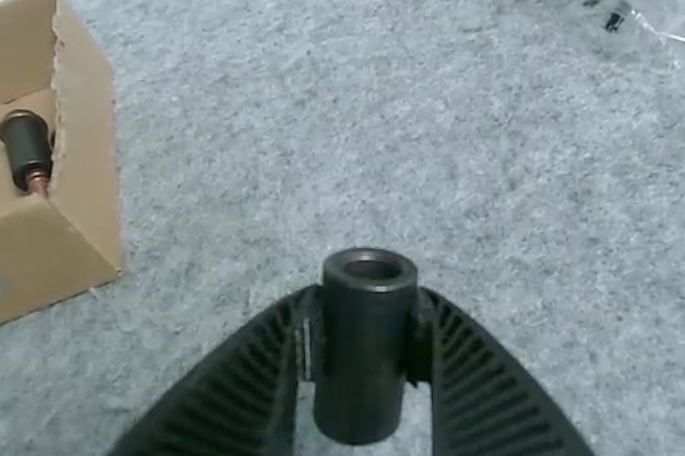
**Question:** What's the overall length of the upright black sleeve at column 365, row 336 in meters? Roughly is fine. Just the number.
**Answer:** 0.04

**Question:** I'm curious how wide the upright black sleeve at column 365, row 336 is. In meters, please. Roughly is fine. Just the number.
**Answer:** 0.02

